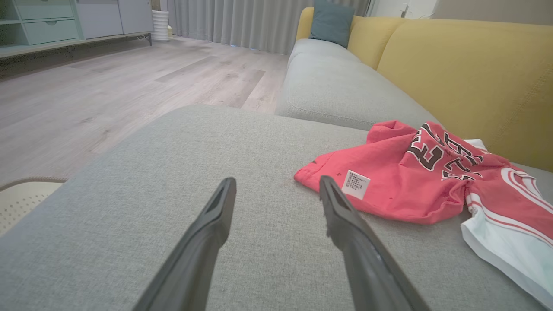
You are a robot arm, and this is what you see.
**Question:** Need depth of the spot at pixel x=213, y=44 from the camera. Use millimeters. Number only.
**Answer:** 3197

**Question:** distance camera the garment at pixel x=414, y=181
Use millimeters. Number only.
**Answer:** 268

**Question:** Given the spot at pixel x=127, y=280 and the spot at pixel x=346, y=34, return the one closer to the camera.
**Answer:** spot at pixel x=127, y=280

**Question:** How far back from the lens is the spot at pixel x=464, y=229 (millimeters)? Number only.
**Answer:** 223

**Question:** Which one is closer to the lens, the spot at pixel x=284, y=249 or the spot at pixel x=445, y=101, in this image?
**Answer:** spot at pixel x=284, y=249

**Question:** How far away from the viewer does the spot at pixel x=156, y=109 sit (millimeters)? Number only.
**Answer:** 1189

